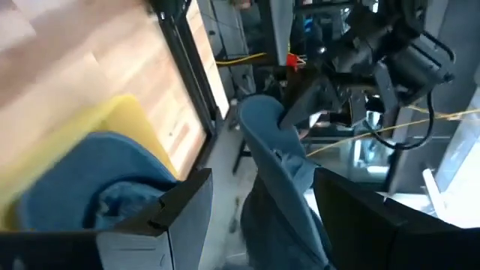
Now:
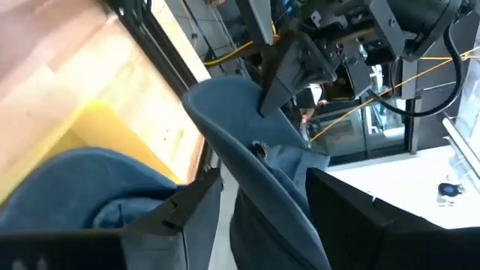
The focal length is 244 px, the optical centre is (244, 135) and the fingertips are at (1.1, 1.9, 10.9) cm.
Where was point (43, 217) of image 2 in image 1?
[64, 185]
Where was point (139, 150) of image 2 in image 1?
[149, 141]
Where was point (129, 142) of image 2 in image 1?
[143, 132]
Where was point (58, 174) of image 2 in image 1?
[84, 150]
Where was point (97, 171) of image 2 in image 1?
[114, 153]
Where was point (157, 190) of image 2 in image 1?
[157, 179]
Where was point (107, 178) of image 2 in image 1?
[120, 162]
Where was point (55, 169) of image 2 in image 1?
[83, 146]
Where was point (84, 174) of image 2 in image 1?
[103, 154]
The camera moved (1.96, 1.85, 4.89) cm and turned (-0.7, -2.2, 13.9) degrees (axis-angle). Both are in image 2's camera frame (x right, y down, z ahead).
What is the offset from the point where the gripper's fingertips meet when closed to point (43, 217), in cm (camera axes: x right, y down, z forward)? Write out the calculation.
In image 1: (64, 185)
Lens distortion: small
Corrected for the turn = (64, 185) rotated by (0.7, 2.2, -13.9) degrees = (95, 220)
Shift in x = 95 - 43 = 52 px
Pixels from centre = 95 - 244 = -149 px
Depth = (focal length × move right - pixels from centre × move ahead) / shift = (244 × 1.96 - (-149) × 4.89) / 52 = (478.24 - (-728.61)) / 52 = 1206.85 / 52 = 23.2 cm
Right of the camera ≈ -19.4 cm
Down from the camera ≈ 8.0 cm
Offset = (right, down, depth) - fingertips = (-19.4, 8.0, 23.2) - (1.1, 1.9, 10.9) = (-20.5, 6.1, 12.3) cm
Between the fingers? no
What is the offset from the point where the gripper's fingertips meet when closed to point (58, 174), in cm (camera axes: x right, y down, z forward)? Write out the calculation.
In image 1: (84, 150)
Lens distortion: small
Corrected for the turn = (84, 150) rotated by (0.7, 2.2, -13.9) degrees = (105, 183)
Shift in x = 105 - 58 = 47 px
Pixels from centre = 105 - 244 = -139 px
Depth = (focal length × move right - pixels from centre × move ahead) / shift = (244 × 1.96 - (-139) × 4.89) / 47 = (478.24 - (-679.71)) / 47 = 1157.95 / 47 = 24.6 cm
Right of the camera ≈ -19.0 cm
Down from the camera ≈ 4.0 cm
Offset = (right, down, depth) - fingertips = (-19.0, 4.0, 24.6) - (1.1, 1.9, 10.9) = (-20.1, 2.1, 13.7) cm
Between the fingers? no
